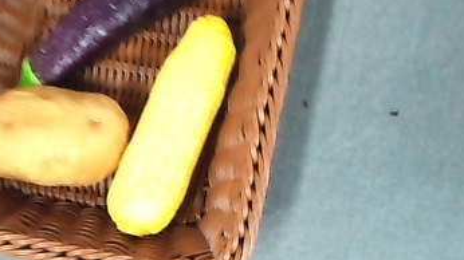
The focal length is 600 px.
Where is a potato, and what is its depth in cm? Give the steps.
Pixel: (40, 134)
Opposite edges: (38, 182), (53, 87)
Apparent span = sqrt((53 - 38)^2 + (182 - 87)^2) = 96 px
True span ≈ 5.3 cm
Depth = focal length * true span / apparent span = 600 * 5.3 / 96 = 33.1 cm
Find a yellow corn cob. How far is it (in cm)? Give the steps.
Pixel: (164, 150)
Opposite edges: (130, 234), (215, 17)
Apparent span = sqrt((215 - 130)^2 + (234 - 17)^2) = 233 px
True span ≈ 13.4 cm
Depth = focal length * true span / apparent span = 600 * 13.4 / 233 = 34.5 cm
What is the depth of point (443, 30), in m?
0.37
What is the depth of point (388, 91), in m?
0.37
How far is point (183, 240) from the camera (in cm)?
34.8
